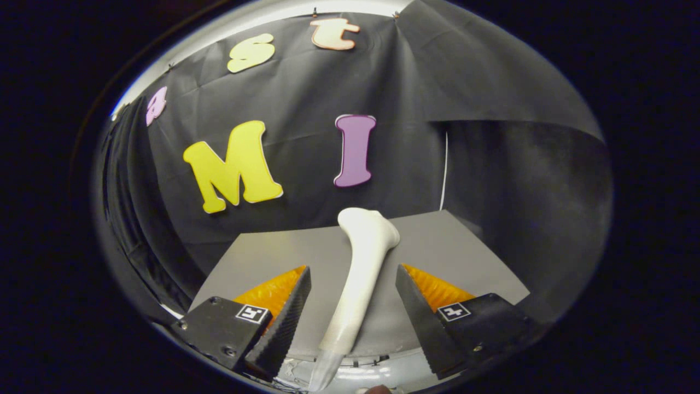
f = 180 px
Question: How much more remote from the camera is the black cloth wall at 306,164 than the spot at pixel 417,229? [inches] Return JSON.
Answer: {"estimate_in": 9.1}

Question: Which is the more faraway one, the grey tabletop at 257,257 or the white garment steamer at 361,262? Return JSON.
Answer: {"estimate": "grey tabletop"}

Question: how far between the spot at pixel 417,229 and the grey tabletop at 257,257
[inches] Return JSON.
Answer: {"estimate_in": 13.6}

